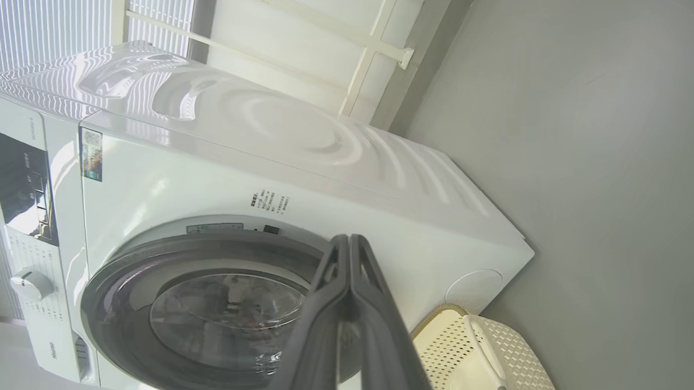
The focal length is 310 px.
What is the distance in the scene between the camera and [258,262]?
40.3 cm

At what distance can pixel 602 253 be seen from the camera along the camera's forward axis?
0.45 m

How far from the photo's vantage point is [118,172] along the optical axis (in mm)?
364

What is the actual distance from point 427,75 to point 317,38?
448mm

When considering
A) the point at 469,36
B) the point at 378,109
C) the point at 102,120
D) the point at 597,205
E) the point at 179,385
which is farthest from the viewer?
the point at 378,109

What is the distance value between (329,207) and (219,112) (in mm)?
260

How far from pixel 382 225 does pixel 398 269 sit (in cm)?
9.8

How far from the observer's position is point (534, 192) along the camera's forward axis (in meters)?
0.60

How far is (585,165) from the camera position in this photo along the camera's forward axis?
20.47 inches

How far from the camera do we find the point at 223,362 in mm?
598

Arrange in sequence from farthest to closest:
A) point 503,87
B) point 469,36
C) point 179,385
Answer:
1. point 469,36
2. point 503,87
3. point 179,385

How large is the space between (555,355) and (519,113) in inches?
19.74

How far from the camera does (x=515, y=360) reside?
438mm

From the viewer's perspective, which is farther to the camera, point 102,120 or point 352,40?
point 352,40

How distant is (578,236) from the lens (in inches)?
19.38

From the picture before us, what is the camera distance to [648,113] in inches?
17.74

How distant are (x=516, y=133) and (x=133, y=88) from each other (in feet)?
2.41

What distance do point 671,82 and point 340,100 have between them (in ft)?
3.48

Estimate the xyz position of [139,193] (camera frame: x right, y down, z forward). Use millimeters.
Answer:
(-267, -2, 381)

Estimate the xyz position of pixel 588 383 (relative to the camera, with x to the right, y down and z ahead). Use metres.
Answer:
(0.343, 0.267, 0.407)

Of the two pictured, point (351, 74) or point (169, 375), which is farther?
point (351, 74)

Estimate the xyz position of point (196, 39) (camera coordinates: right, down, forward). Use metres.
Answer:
(-0.596, -0.610, 1.212)

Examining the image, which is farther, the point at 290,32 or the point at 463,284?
the point at 290,32
